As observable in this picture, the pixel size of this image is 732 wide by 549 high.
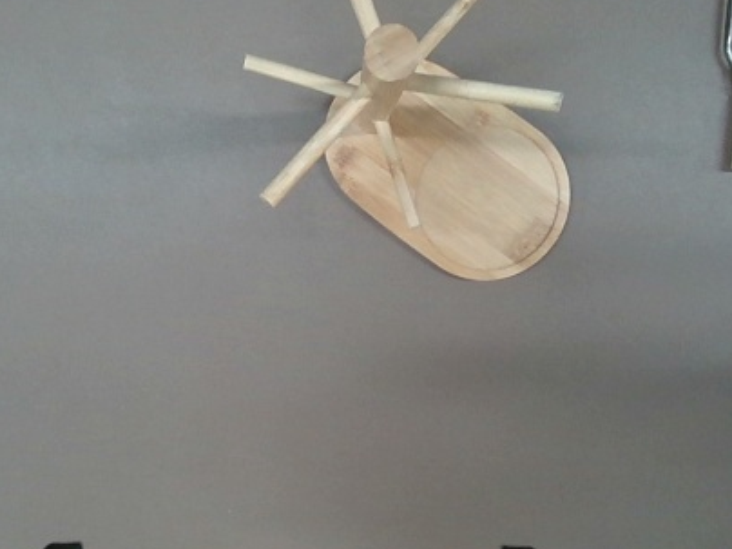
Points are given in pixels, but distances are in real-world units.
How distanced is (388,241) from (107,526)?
0.37 meters

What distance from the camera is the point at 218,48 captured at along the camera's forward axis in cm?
58.6

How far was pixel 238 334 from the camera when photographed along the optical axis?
61.3 centimetres

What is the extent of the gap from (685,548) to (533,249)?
1.056 feet

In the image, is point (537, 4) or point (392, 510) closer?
point (537, 4)

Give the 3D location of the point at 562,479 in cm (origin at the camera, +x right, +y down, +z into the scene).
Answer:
(18.0, 18.8, 63.9)

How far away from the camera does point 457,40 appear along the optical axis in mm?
593

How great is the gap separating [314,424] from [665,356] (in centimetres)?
31.9

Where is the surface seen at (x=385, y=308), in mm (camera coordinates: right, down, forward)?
(16, 31, 616)

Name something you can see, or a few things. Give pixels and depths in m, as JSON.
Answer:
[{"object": "rack", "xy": [430, 133], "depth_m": 0.595}]

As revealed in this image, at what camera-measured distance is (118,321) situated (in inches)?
23.94

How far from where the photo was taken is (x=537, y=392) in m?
0.63

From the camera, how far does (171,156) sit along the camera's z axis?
59.4 centimetres

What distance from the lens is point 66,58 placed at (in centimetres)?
58.2

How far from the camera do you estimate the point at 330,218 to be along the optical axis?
0.60 m

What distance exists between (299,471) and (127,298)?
0.22 metres

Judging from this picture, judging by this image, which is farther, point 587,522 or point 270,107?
point 587,522
